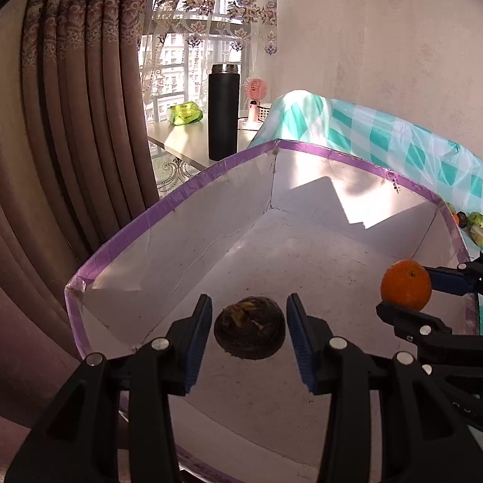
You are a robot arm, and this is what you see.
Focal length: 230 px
Query: How far is the green packet @ [184, 113] located from the black flask @ [223, 111] (cm)? Roughly is fine. Don't use digits.
Result: Forty-nine centimetres.
Query: Checking: how far is the white cardboard box @ [186, 188] from the pink fan @ [256, 94] (cm)? Roughly is fine. Don't use digits.
Result: Seventy-two centimetres.
Query: Report the depth value at the green packet. [cm] Roughly is fine. Don't use digits.
Result: Seventy-eight centimetres.
Query: Is it the dark brown fruit or the white cardboard box that's closer to the camera?
Result: The dark brown fruit.
Query: How far away does the black flask sit from the point where this was shot (cm)? Roughly is fine. Don't use digits.
Result: Forty-one centimetres.
